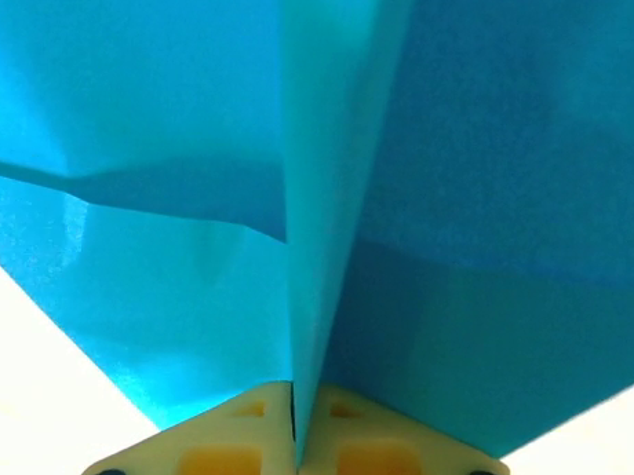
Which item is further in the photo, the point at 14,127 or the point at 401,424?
the point at 14,127

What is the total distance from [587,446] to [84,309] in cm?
12.6

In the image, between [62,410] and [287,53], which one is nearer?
[287,53]

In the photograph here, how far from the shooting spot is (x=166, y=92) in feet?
0.375

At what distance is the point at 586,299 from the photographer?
10.1 centimetres

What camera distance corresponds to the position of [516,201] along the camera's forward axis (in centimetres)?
9.9

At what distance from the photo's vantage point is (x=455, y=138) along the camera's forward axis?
0.097 metres

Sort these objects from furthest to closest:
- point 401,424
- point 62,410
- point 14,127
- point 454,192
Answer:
1. point 62,410
2. point 14,127
3. point 454,192
4. point 401,424

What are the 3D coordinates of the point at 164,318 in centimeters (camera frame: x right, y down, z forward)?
(-3.9, 2.1, 13.8)

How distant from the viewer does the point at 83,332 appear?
0.482 ft

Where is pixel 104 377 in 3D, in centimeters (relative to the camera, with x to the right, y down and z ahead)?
(-6.3, 4.1, 15.9)

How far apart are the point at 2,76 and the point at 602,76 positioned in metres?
0.128

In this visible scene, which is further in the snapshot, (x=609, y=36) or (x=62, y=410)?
(x=62, y=410)

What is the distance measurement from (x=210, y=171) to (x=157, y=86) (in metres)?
0.022

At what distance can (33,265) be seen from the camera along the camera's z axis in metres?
0.145

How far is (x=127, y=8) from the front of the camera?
108 mm

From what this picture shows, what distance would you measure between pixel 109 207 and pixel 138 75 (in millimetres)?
34

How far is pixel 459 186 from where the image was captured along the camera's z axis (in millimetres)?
100

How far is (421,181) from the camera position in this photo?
0.101 m

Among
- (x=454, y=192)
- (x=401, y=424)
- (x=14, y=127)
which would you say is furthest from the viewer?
(x=14, y=127)

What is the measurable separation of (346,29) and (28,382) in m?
0.149

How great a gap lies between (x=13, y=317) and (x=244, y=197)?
3.59 inches

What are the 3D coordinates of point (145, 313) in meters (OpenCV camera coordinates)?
(-0.044, 0.019, 0.139)
